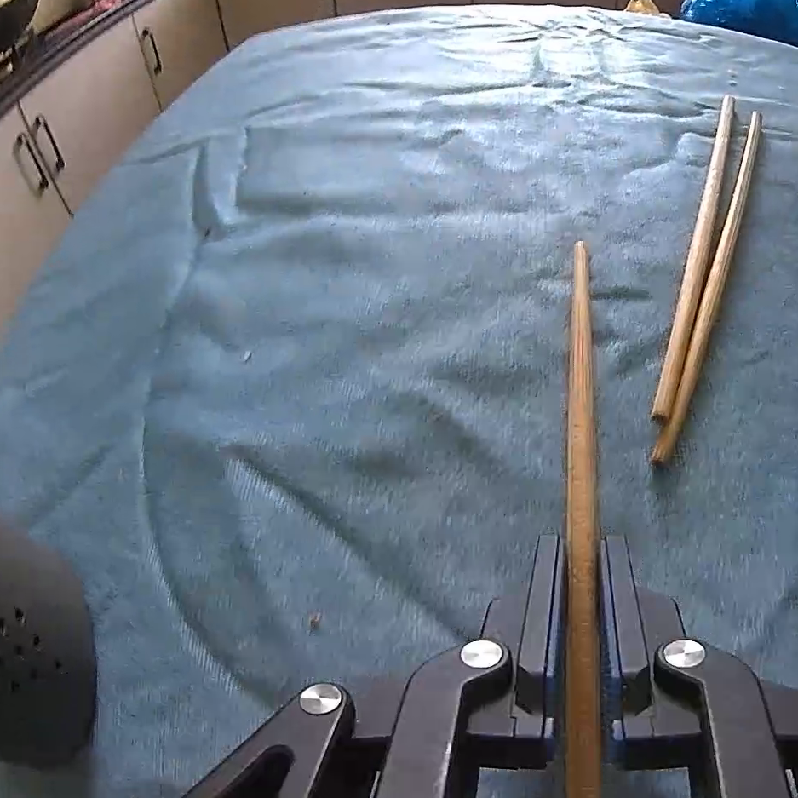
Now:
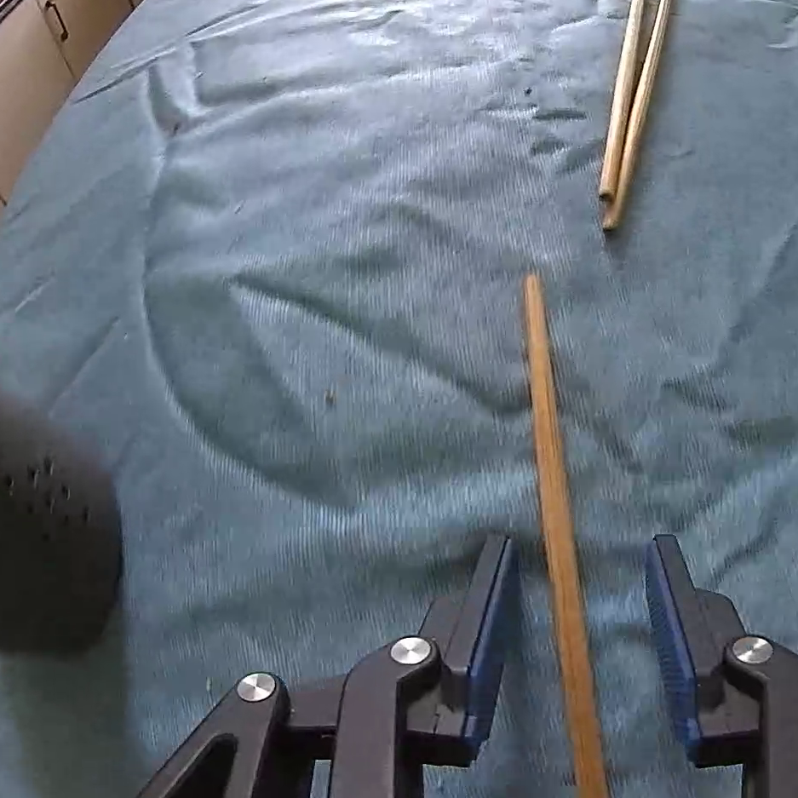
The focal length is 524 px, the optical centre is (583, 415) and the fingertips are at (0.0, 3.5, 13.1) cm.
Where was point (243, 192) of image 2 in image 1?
[257, 338]
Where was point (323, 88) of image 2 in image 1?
[362, 219]
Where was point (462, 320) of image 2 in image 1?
[473, 558]
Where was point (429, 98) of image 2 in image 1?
[475, 252]
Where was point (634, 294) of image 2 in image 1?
[678, 547]
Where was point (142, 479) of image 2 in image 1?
[120, 637]
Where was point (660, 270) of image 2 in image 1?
[712, 517]
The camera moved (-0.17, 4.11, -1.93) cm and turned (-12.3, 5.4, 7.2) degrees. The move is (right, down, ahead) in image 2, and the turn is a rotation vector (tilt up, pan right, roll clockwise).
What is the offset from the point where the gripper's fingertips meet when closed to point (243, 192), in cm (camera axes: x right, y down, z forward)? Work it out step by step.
Same point in image 1: (257, 338)
Lens distortion: too large to triangulate
Depth ≈ 15.3 cm
Right of the camera ≈ -12.7 cm
Down from the camera ≈ -8.3 cm
Offset = (right, down, depth) - fingertips = (-12.7, -8.3, 15.3) - (0.0, 3.5, 13.1) = (-12.7, -11.8, 2.2) cm
Is that point where the fingertips would close? no
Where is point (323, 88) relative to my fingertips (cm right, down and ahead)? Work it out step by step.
Same point in image 1: (362, 219)
Lens distortion: too large to triangulate
Depth ≈ 17.7 cm
Right of the camera ≈ -11.5 cm
Down from the camera ≈ -14.4 cm
Offset = (right, down, depth) - fingertips = (-11.5, -14.4, 17.7) - (0.0, 3.5, 13.1) = (-11.5, -17.9, 4.6) cm
Is that point where the fingertips would close? no
